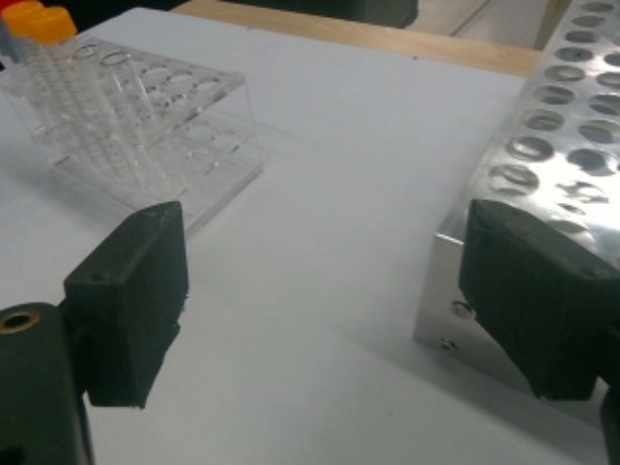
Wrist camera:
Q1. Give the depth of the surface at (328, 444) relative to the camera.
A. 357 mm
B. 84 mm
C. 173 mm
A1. C. 173 mm

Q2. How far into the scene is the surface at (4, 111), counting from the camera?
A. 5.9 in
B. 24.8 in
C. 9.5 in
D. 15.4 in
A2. D. 15.4 in

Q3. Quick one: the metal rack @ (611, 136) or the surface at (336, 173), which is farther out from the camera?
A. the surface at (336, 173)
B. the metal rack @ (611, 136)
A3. A. the surface at (336, 173)

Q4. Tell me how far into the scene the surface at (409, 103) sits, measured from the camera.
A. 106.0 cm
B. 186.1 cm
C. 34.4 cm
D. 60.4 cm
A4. C. 34.4 cm

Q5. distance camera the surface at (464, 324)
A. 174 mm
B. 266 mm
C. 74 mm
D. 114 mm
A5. A. 174 mm

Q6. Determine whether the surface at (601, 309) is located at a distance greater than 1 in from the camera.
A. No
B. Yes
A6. B. Yes

